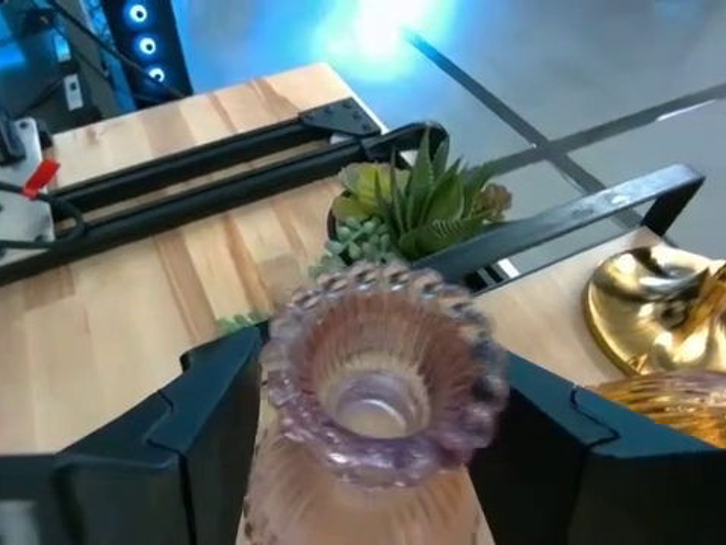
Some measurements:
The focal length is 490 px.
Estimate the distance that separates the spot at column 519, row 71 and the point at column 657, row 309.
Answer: Estimated: 2240mm.
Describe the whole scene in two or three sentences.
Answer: The view looks down over a light wooden tabletop, with a pinkish glass object between dark gripper jaws in the foreground. Black metal bars, green succulents and a shiny gold dish are further back. Beyond the table is a grey floor with dark lines and a bright bluish reflection.
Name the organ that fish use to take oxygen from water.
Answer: Fish use their gills to take oxygen from water.
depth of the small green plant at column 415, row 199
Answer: It's roughly 297mm from the lens.
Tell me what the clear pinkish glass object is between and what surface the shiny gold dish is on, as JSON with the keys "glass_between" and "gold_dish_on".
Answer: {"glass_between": "two dark gripper jaws", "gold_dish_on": "wooden tabletop"}
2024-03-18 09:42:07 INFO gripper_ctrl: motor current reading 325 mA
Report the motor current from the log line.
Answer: 325 mA
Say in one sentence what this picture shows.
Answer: A pinkish ribbed glass piece with a beaded rim sits between two dark gripper jaws above a wooden table with succulents and a gold dish nearby.
